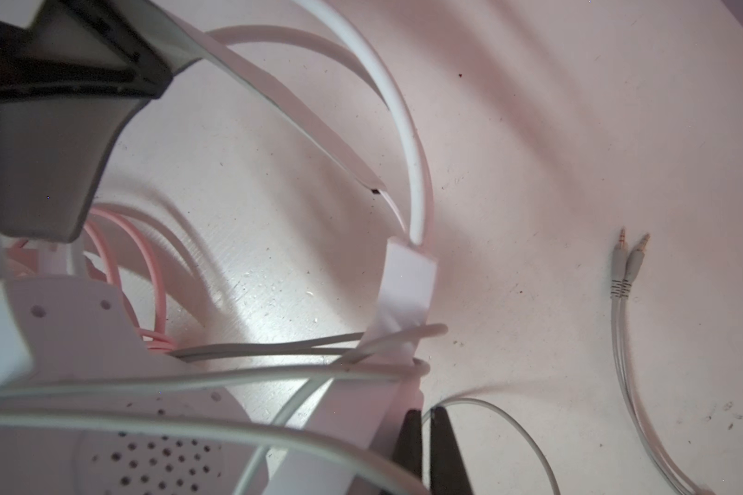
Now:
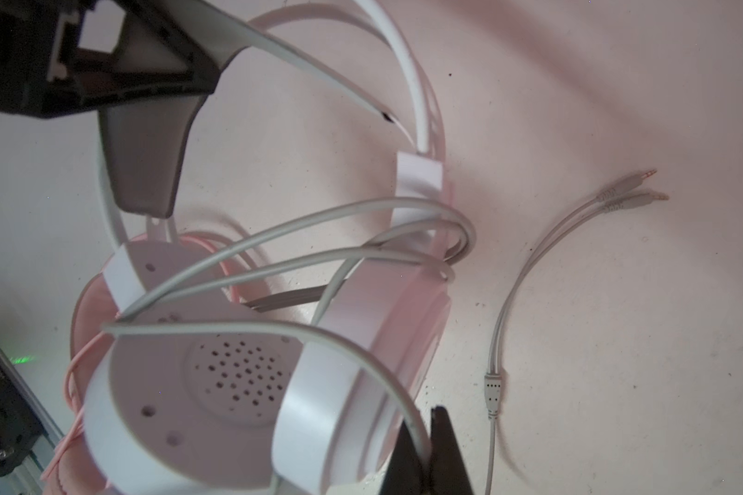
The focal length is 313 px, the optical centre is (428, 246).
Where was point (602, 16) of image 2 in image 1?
[635, 49]
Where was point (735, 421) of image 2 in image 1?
[686, 486]
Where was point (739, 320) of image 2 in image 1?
[708, 391]
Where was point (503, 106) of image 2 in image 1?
[515, 126]
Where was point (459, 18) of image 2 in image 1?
[480, 9]
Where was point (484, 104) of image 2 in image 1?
[494, 119]
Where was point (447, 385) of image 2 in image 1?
hidden
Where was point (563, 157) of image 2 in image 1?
[569, 197]
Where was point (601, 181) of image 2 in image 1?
[604, 231]
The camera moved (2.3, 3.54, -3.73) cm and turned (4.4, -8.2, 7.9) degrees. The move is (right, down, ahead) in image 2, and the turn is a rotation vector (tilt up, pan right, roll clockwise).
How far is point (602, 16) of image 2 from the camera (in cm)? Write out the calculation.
In image 1: (635, 49)
Lens distortion: small, but non-square pixels can throw off triangulation
Depth ~ 25.3 cm
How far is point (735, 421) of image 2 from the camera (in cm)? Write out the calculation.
In image 1: (686, 486)
Lens distortion: small, but non-square pixels can throw off triangulation
Depth ~ 22.9 cm
